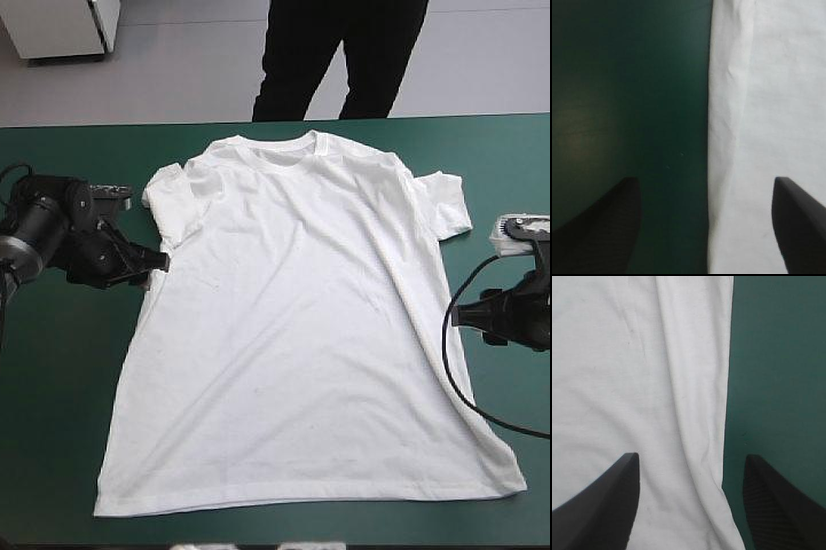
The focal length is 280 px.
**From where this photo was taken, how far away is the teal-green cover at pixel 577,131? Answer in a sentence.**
The depth is 7.7 in.

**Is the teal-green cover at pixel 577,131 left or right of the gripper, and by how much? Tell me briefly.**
3.5 in to the left, more or less.

